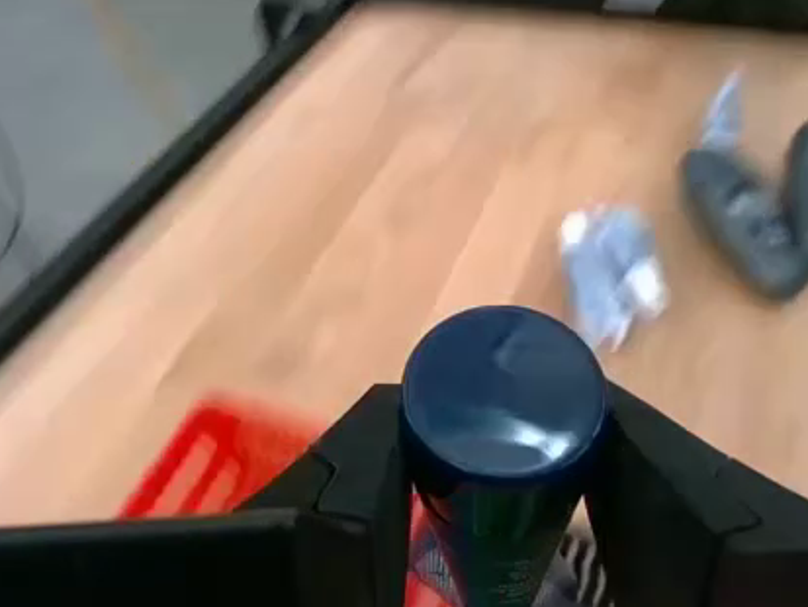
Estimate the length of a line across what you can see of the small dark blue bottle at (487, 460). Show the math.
Real size: about 2.5 cm
Edge pixels: (404, 432), (580, 491)
Apparent size = sqrt((580 - 404)^2 + (491 - 432)^2) = 186 px
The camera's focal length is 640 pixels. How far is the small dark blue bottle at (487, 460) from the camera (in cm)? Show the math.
Distance = focal length * real size / apparent size = 640 * 2.5 / 186 = 8.6 cm
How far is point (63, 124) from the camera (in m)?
2.264
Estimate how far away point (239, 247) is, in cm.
46.4
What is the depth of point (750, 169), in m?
0.400
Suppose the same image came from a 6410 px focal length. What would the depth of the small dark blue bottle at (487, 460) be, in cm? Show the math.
Distance = focal length * real size / apparent size = 6410 * 2.5 / 186 = 86.2 cm
